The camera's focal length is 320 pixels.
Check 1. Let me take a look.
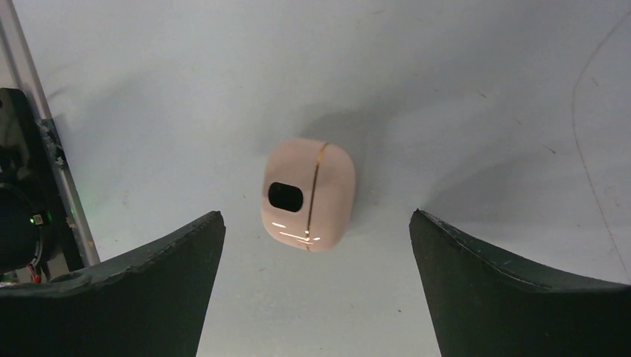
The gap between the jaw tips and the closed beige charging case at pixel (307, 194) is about 0.5 inches.
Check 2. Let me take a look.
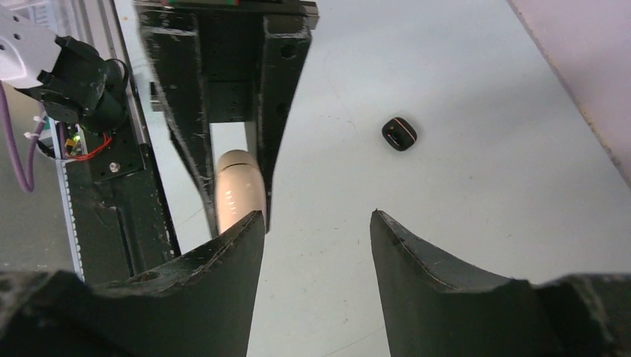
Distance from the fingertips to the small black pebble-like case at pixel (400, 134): 15.3 inches.
